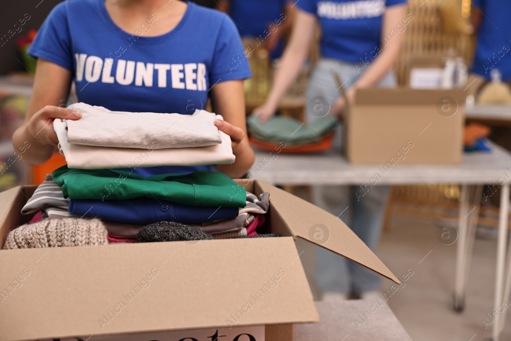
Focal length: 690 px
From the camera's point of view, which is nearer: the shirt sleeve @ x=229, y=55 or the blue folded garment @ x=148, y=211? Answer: The blue folded garment
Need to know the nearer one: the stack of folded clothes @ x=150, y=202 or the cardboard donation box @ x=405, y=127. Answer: The stack of folded clothes
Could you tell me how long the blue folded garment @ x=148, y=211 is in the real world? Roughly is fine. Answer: Around 0.3 m
